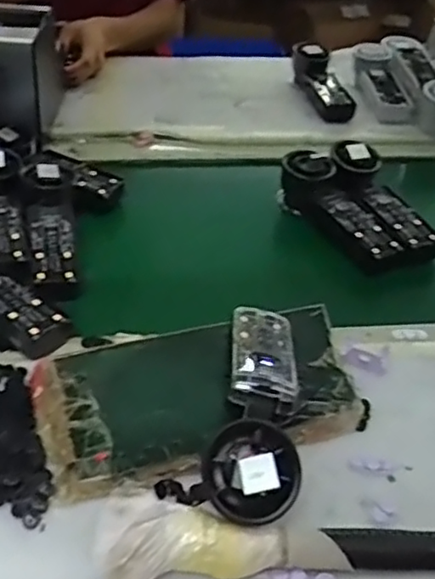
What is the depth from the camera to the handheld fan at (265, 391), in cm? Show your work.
Edges: (251, 307), (250, 525)
Real span across the line of sight ~ 14.4 cm
Span in the image = sqrt((251 - 250)**2 + (525 - 307)**2) = 218 px
Focal length ~ 660 px
Distance = focal length * real span / span in the image = 660 * 14.4 / 218 = 43.6 cm
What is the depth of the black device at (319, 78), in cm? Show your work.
Edges: (299, 43), (341, 123)
Real span across the line of sight ~ 12.7 cm
Span in the image = sqrt((341 - 299)**2 + (123 - 43)**2) = 90 px
Distance = focal length * real span / span in the image = 660 * 12.7 / 90 = 93.1 cm
